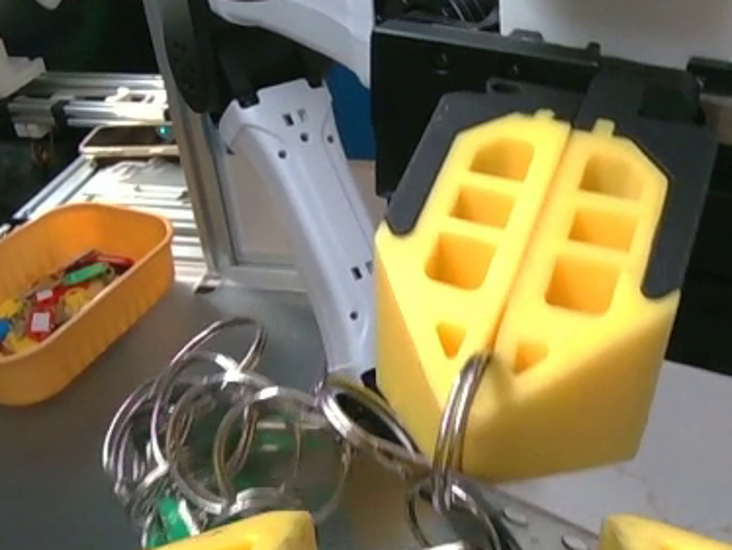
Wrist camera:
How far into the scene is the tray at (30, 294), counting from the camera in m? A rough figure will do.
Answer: 0.82 m, roughly.
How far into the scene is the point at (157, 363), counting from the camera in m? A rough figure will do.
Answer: 0.73 m, roughly.
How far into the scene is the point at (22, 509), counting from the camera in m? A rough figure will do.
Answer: 0.61 m, roughly.
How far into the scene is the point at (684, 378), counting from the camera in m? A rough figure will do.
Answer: 0.66 m, roughly.
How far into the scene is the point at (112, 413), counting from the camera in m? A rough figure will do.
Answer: 0.68 m, roughly.
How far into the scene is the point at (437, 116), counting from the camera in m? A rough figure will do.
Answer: 0.14 m, roughly.
